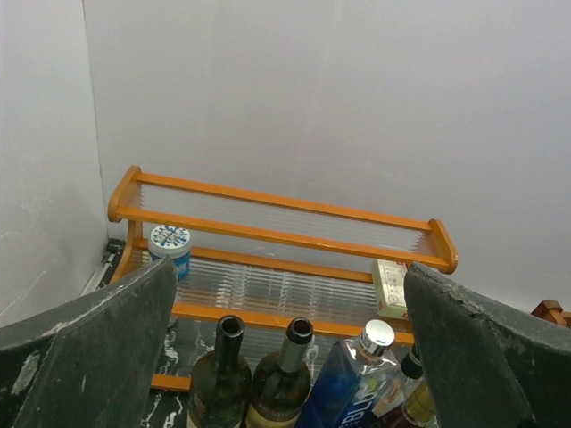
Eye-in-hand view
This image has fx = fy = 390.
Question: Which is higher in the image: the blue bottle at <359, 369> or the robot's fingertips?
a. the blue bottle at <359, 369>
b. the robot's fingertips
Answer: b

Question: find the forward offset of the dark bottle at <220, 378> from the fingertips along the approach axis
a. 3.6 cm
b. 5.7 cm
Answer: b

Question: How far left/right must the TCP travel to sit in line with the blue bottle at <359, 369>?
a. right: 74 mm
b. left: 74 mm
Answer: a

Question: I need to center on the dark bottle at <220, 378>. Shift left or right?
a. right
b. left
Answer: b

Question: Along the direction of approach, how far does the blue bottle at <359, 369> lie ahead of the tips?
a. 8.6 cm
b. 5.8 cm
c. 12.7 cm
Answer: b

